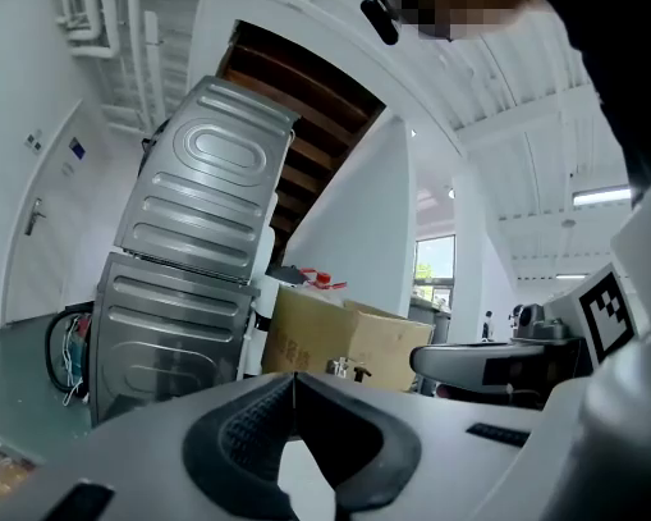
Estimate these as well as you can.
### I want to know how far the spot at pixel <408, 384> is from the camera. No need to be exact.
The depth is 0.74 m.

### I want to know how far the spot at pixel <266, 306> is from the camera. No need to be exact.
The depth is 1.25 m.

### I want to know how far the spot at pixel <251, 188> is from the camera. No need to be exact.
The depth is 0.66 m.

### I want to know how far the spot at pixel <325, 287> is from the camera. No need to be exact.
The depth is 0.81 m.

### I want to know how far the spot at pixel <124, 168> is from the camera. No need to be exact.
The depth is 1.66 m.

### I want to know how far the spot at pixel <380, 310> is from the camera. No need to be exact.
The depth is 1.09 m.

